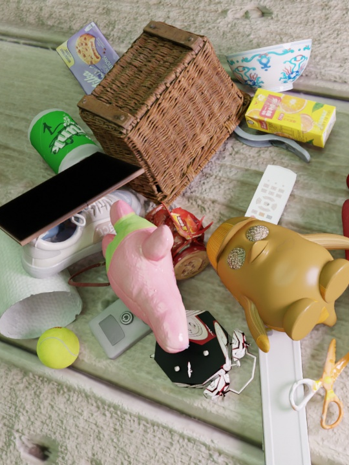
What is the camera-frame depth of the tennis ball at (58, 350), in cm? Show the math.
Edges: (36, 348), (80, 348)
Real size parallel to the image plane ≈ 6.8 cm
Size in pixels = 80 - 36 = 44 px
Focal length ≈ 590 px
Depth = focal length × real size / size in pixels = 590 × 6.8 / 44 = 91.2 cm
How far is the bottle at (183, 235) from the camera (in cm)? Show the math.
Edges: (160, 204), (196, 275)
Real size parallel to the image plane ≈ 12.4 cm
Size in pixels = √((196 - 160)² + (275 - 204)²) = 80 px
Depth = focal length × real size / size in pixels = 590 × 12.4 / 80 = 91.5 cm
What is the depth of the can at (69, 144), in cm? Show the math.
Edges: (35, 115), (78, 162)
Real size parallel to the image plane ≈ 11.3 cm
Size in pixels = √((78 - 35)² + (162 - 115)²) = 64 px
Depth = focal length × real size / size in pixels = 590 × 11.3 / 64 = 104.2 cm
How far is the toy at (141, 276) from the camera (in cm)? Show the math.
Edges: (118, 200), (182, 351)
Real size parallel to the image plane ≈ 23.2 cm
Size in pixels = √((182 - 118)² + (351 - 200)²) = 164 px
Depth = focal length × real size / size in pixels = 590 × 23.2 / 164 = 83.5 cm
